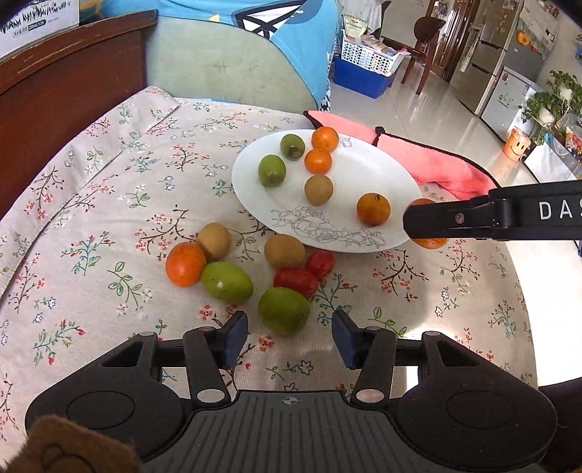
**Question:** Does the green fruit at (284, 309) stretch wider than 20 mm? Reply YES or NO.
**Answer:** YES

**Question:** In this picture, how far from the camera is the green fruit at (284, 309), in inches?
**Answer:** 6.5 in, roughly.

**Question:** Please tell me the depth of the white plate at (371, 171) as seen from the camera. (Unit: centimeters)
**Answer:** The camera is 30.6 cm from the white plate at (371, 171).

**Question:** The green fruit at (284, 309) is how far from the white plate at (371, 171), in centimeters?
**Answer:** 21.7 cm

